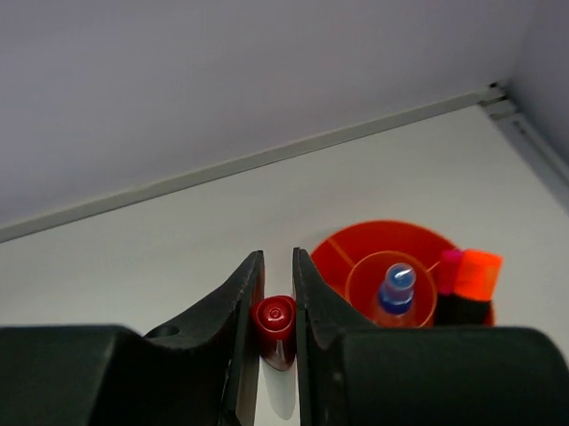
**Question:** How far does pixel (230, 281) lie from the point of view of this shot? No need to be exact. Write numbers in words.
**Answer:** eleven centimetres

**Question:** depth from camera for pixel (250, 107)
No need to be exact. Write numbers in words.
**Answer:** forty-seven centimetres

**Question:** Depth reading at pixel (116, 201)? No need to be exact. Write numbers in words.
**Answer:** fifty-two centimetres

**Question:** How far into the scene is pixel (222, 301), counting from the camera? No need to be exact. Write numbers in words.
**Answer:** nine centimetres

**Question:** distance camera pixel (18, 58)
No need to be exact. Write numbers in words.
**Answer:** thirty-six centimetres

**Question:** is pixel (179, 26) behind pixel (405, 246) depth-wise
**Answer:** yes

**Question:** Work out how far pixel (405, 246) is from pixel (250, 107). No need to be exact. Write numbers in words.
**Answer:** twenty-six centimetres

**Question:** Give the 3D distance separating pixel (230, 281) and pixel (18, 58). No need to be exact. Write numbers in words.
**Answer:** thirty-eight centimetres

